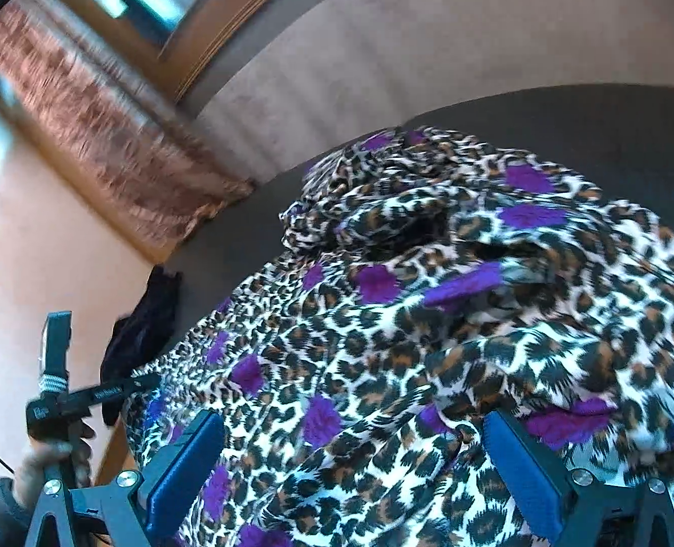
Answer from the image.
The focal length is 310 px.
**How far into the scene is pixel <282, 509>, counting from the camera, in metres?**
0.123 metres

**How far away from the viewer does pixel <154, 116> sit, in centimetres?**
57.6 centimetres

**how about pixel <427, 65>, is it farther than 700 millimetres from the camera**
no

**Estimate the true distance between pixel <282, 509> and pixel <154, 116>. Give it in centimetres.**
78.5 centimetres

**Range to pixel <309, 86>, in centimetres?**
51.0 centimetres

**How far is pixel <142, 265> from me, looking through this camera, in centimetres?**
154.8 centimetres

